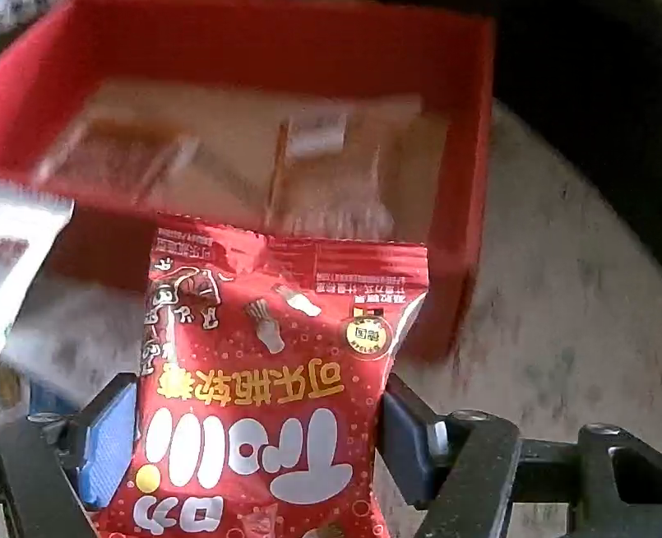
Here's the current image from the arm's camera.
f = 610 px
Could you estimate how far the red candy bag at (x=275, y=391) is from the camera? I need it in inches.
It's about 5.2 in away.
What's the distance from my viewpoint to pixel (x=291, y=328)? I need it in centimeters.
It's roughly 13.5 cm from the lens.
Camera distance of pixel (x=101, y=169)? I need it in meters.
Maybe 0.344 m.
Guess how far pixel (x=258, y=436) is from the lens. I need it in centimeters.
The depth is 12.9 cm.
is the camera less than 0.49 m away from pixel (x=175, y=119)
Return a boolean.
True
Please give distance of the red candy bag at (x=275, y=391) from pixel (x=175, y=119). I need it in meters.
I'd say 0.285 m.
